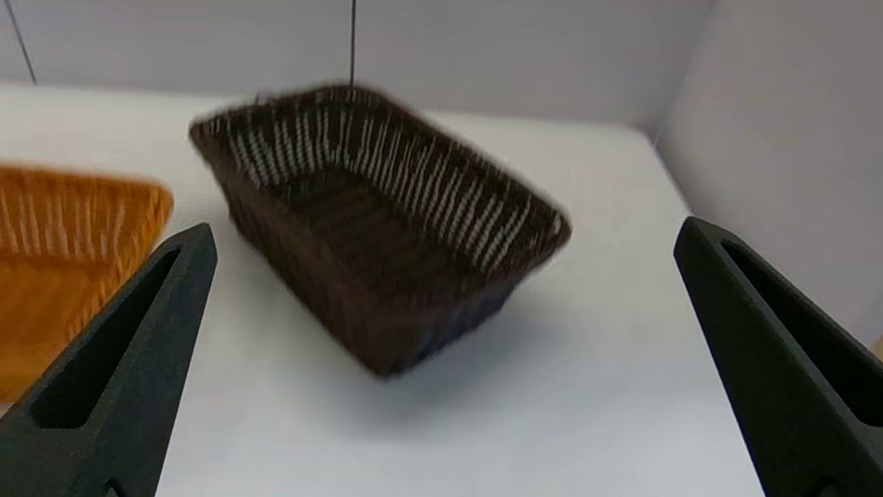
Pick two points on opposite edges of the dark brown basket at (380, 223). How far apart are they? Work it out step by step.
True span ≈ 18.9 cm
Edges: (282, 279), (436, 127)
Span in pixels = √((436 − 282)² + (279 − 127)²) = 216 px
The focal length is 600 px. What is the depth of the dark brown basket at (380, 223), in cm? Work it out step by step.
Depth = focal length × true span / span in pixels = 600 × 18.9 / 216 = 52.5 cm
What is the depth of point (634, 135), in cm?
74.9
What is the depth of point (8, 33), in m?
0.699
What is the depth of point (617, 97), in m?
0.733
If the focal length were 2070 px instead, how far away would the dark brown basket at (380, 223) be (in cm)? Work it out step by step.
Depth = focal length × true span / span in pixels = 2070 × 18.9 / 216 = 181.1 cm
